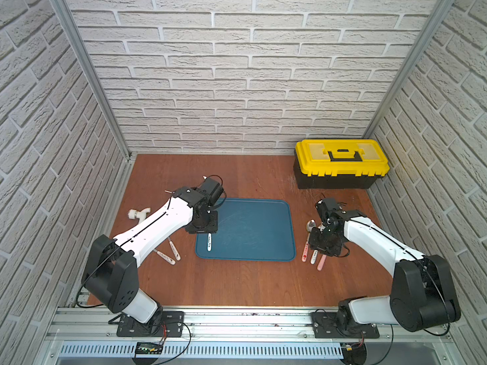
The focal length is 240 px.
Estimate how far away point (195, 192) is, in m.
0.623
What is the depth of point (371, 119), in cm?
109.4
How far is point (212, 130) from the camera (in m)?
1.162
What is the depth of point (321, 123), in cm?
112.2
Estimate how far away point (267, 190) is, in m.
1.088
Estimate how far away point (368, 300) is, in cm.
58.9
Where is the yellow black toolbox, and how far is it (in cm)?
(320, 163), 97.2 cm
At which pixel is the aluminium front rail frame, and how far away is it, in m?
(207, 334), 0.749 m
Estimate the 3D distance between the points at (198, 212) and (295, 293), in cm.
48.8
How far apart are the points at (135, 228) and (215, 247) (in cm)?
47.5
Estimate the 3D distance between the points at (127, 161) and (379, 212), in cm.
124.0
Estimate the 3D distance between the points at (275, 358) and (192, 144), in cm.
93.6
